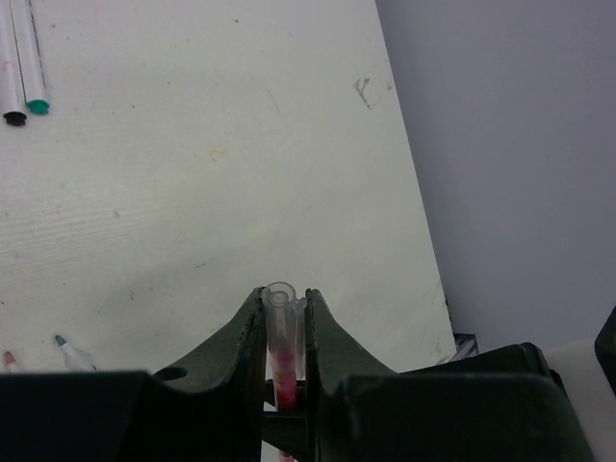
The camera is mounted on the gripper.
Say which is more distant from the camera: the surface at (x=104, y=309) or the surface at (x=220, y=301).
the surface at (x=220, y=301)
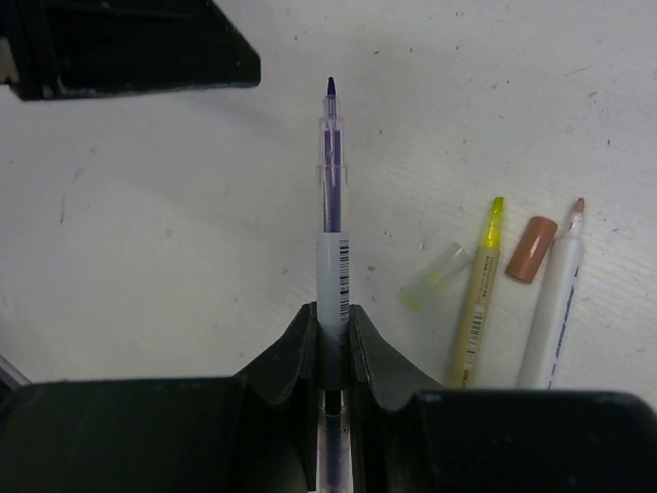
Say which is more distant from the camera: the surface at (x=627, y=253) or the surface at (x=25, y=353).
the surface at (x=25, y=353)
